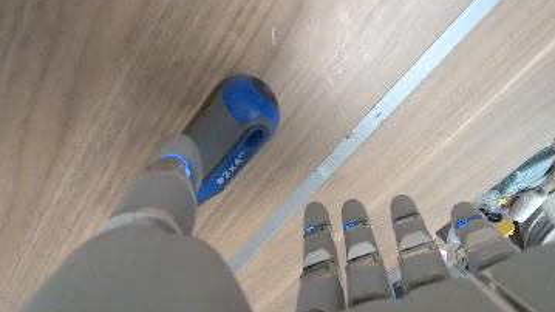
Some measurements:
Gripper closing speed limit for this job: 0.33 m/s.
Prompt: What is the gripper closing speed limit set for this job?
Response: The gripper closing speed limit is 0.33 m/s.

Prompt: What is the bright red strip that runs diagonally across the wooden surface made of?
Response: The strip running across the wood is silvery grey rather than red, and it looks like metal.

Prompt: How far is the handle at (226, 145) from where the picture was taken? Say it as you would aloud.
Response: Seventeen centimetres

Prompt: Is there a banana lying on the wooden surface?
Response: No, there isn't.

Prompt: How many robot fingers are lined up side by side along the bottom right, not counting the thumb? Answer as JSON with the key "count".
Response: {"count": 4}

